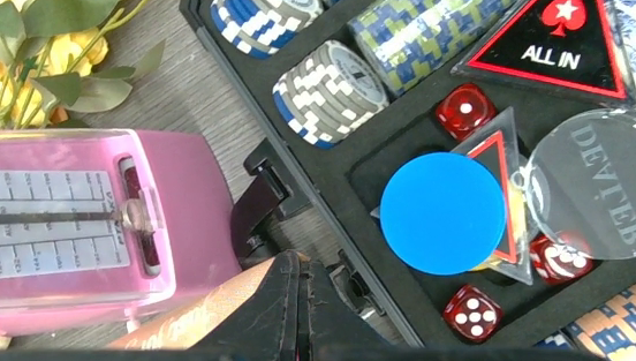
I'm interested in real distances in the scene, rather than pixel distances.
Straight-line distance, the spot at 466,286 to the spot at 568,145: 0.07 m.
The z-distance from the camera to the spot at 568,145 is 0.20 m.
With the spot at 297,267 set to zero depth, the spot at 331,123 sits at 0.08 m.
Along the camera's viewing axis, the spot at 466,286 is 0.21 m out.
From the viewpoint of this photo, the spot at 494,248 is 0.20 m away.
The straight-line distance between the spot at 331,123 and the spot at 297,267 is 0.09 m.
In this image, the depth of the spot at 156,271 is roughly 0.22 m.
